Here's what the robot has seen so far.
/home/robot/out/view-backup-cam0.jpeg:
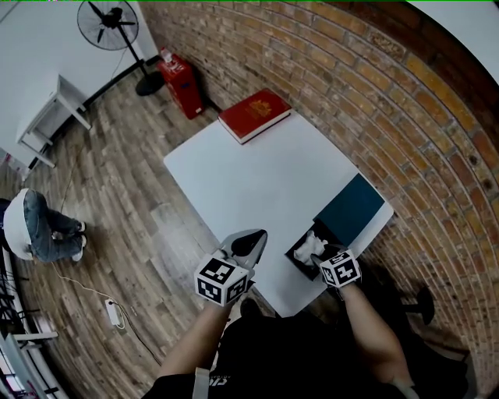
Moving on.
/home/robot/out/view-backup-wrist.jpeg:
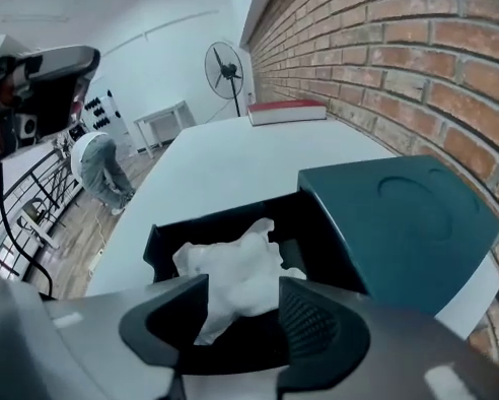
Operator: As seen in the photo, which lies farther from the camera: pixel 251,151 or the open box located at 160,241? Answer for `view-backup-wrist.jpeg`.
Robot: pixel 251,151
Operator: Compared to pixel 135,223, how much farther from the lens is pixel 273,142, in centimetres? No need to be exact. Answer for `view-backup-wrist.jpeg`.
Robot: 15
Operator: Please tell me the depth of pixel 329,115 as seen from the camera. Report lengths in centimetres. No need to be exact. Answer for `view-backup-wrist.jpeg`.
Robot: 52
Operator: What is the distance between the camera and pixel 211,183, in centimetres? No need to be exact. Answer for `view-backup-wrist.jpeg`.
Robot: 27
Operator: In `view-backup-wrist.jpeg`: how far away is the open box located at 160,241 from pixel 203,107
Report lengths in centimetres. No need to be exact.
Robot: 294
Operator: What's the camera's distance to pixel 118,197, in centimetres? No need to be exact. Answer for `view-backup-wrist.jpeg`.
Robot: 134
